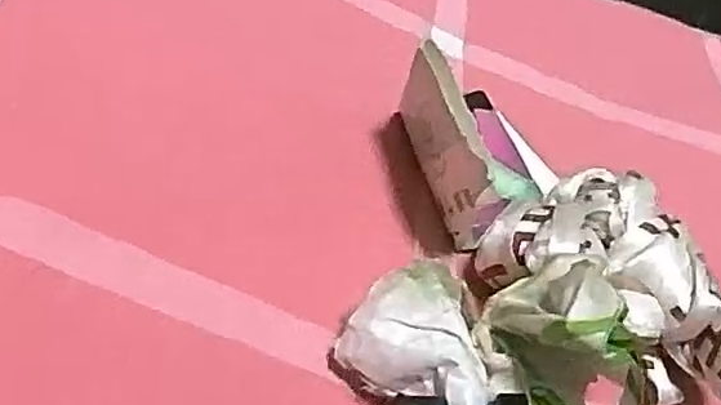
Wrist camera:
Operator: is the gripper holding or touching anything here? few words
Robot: can't tell, no gripper clearly visible
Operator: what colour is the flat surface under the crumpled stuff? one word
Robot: pink
Operator: Edge to edge, how wide is the white-and-green paper wad seen at (414, 335) in centimeters?
Robot: ~2.3 centimetres
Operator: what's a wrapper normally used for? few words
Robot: covering or packaging items
